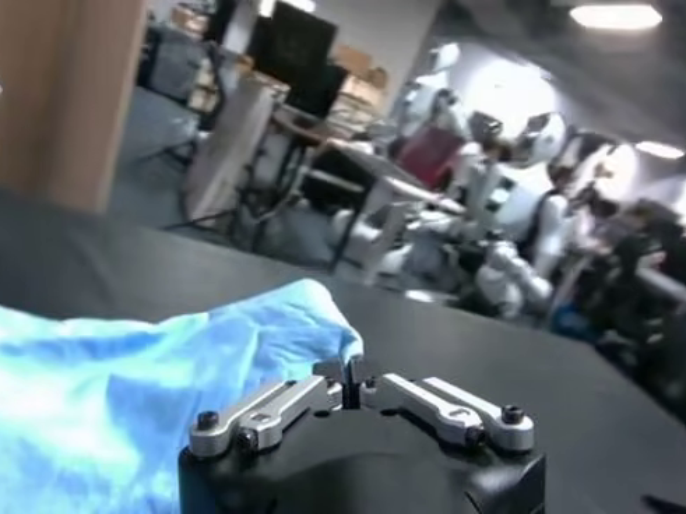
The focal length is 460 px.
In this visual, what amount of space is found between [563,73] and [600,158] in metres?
4.416

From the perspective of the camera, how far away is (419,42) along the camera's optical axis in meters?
6.421

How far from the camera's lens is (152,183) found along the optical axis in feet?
9.559

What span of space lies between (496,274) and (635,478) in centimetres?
163.4

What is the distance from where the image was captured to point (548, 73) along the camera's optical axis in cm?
623.5

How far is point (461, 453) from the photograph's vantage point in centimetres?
15.5

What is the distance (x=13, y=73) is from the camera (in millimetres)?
1459

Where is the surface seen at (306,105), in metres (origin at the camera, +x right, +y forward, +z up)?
(-0.252, 3.142, 1.038)

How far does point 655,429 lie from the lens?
0.656 metres

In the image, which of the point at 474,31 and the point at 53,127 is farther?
the point at 474,31

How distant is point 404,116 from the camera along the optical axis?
2.965m

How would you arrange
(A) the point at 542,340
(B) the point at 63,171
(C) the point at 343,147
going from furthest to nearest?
(C) the point at 343,147
(B) the point at 63,171
(A) the point at 542,340

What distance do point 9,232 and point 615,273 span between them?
11.708ft

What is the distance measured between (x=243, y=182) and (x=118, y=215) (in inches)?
26.05

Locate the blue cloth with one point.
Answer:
(76, 384)

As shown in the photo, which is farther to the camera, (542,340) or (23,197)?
(542,340)

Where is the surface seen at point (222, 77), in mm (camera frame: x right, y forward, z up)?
(-910, 3430, 1353)

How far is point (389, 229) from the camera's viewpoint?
1.881m
